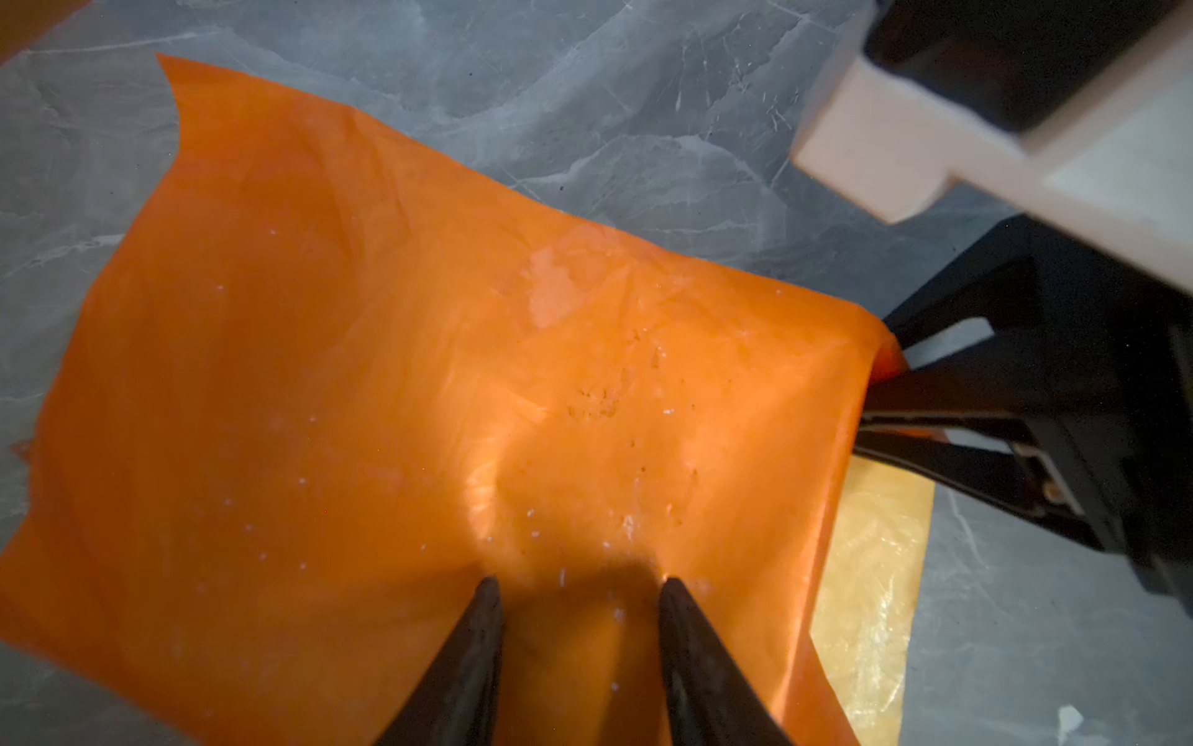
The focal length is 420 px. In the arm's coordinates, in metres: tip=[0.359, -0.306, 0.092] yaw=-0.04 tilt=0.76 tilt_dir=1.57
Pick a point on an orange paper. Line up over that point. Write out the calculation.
Orange paper: at (395, 386)
Where the gripper would land: (578, 607)
Error right in the picture: about -0.047 m
Error up in the picture: about 0.048 m
Picture right, in the arm's axes = (cos(yaw), sin(yaw)) = (cos(-0.04), sin(-0.04)) = (0.999, -0.040)
Picture up, in the arm's axes = (-sin(yaw), cos(yaw)) = (0.040, 0.999)
Move = error right * picture right + error up * picture up = -0.047 * (0.999, -0.040) + 0.048 * (0.040, 0.999) = (-0.045, 0.050) m
Target = tip + move = (0.359, -0.306) + (-0.045, 0.050) = (0.314, -0.256) m
Distance to move = sqrt((-0.045)^2 + 0.050^2) = 0.067 m
Lined up to begin with (within 0.02 m)? 0.067 >= 0.02, so no
